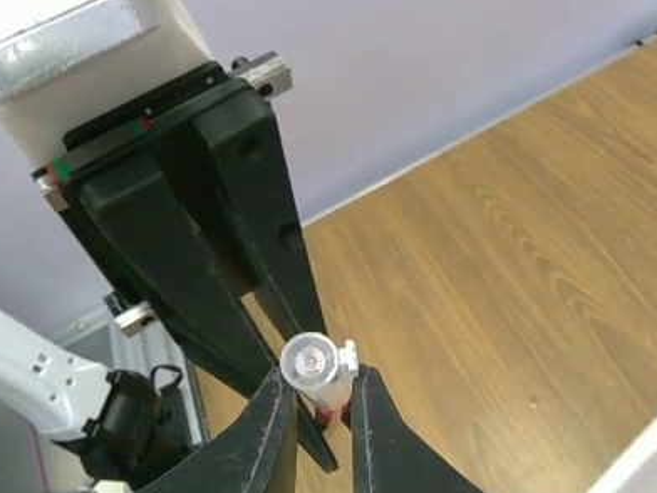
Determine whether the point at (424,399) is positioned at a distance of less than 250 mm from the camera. No.
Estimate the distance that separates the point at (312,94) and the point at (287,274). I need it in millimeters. 615
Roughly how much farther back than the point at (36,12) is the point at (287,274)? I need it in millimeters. 78
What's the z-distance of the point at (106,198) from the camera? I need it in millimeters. 174
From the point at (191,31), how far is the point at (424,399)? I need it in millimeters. 494
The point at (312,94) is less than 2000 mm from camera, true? Yes.
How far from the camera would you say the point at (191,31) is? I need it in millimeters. 186
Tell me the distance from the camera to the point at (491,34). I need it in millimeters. 817
